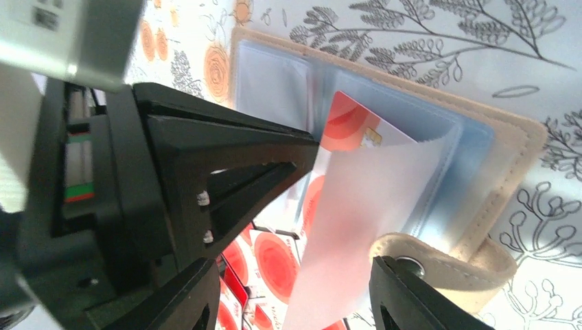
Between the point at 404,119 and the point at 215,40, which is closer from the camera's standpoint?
the point at 404,119

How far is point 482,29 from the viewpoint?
8.8cm

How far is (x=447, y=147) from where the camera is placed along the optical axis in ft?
0.327

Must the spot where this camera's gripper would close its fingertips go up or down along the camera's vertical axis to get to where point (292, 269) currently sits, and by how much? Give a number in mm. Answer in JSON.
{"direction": "down", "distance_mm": 33}

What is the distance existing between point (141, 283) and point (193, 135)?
0.045 m

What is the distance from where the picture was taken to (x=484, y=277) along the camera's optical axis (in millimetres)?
78

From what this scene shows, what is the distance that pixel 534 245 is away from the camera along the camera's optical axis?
0.300ft

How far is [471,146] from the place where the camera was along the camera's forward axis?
9.6cm

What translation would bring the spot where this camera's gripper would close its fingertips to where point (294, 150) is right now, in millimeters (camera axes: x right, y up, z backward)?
(-1, 42, -33)

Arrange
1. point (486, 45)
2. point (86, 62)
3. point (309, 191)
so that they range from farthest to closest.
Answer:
point (309, 191)
point (486, 45)
point (86, 62)

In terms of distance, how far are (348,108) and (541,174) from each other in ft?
0.223

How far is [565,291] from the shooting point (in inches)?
3.48

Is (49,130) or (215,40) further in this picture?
(215,40)

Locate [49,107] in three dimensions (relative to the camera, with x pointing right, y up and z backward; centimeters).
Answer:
(-7.6, 1.9, -9.1)

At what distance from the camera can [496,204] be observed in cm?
9.6

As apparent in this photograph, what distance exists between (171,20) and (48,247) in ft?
0.808

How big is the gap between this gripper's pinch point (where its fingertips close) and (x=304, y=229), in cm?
7.9

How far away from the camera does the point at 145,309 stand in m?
0.061

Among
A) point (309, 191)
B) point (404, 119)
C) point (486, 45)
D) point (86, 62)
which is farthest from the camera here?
point (309, 191)

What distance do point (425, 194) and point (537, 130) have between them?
0.122ft

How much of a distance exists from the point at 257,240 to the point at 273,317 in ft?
0.206

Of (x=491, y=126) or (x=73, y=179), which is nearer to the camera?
(x=73, y=179)

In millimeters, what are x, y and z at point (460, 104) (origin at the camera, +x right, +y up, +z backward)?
(56, 21, -97)

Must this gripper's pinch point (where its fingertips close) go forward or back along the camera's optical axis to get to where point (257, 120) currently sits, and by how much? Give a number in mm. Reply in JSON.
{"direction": "forward", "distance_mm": 32}

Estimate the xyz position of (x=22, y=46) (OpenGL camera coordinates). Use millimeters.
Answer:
(-54, 24, -58)

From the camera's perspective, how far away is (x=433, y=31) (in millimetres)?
99

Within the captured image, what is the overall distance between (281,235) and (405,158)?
12.4 centimetres
